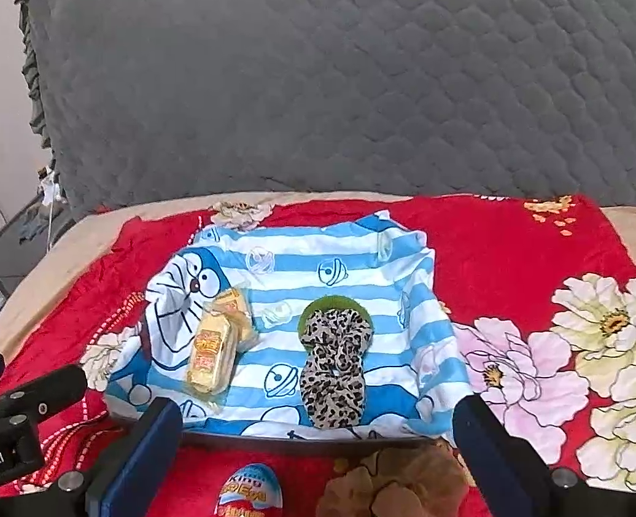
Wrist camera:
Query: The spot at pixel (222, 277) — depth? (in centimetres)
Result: around 45.6 cm
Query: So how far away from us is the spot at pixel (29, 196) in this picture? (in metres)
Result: around 1.143 m
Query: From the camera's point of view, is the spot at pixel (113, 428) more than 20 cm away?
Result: yes
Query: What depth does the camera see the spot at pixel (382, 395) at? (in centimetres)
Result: around 30.8 cm
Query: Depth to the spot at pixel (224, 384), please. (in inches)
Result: around 13.3 in
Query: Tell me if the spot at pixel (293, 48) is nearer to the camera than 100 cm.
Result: yes
